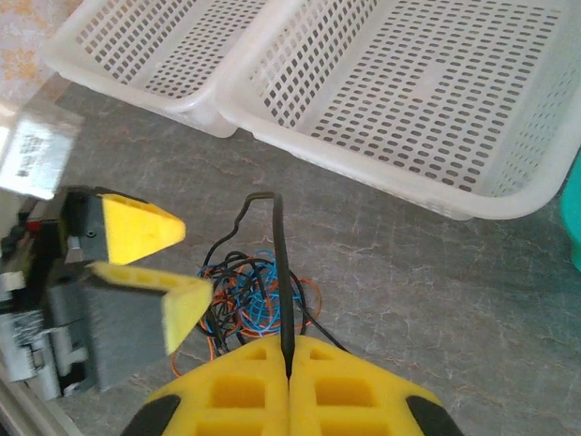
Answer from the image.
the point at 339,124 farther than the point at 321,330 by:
0.077m
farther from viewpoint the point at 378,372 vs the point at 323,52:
The point at 323,52
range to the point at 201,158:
0.429m
